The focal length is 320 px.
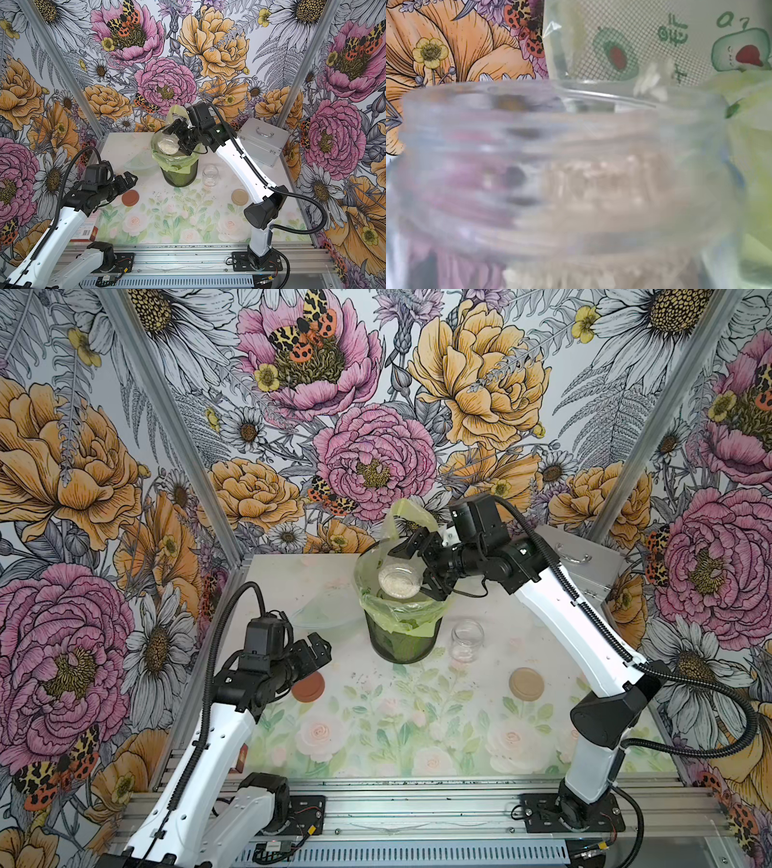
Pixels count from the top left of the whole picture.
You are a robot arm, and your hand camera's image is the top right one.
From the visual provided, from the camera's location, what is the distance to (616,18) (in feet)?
0.74

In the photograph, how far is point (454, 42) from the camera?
1.973 feet

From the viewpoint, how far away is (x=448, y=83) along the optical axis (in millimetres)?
597

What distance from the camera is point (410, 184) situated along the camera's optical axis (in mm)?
63

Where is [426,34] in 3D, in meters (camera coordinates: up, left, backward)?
(0.194, 0.289, -0.572)

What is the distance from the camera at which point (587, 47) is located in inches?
8.62

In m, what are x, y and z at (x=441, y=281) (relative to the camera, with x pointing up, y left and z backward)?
(-0.019, 0.022, -0.052)

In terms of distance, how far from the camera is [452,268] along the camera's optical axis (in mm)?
51

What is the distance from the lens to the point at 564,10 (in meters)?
0.20

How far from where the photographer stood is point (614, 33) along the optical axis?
22.9 cm

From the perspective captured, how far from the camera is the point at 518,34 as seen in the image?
677 millimetres
